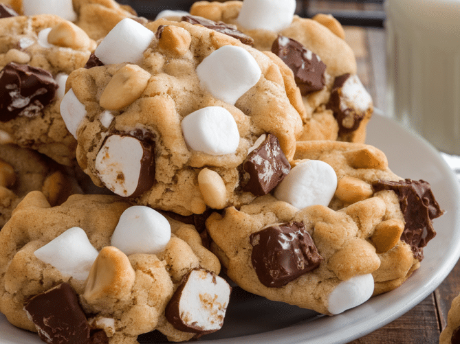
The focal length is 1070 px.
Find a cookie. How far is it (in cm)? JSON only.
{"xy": [104, 272], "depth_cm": 30.2}
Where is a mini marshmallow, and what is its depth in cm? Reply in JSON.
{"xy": [308, 185], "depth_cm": 32.6}
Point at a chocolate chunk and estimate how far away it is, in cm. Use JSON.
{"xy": [414, 211], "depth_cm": 32.9}
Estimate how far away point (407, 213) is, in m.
0.328
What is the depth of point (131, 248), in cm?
31.5
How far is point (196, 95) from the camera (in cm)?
32.3
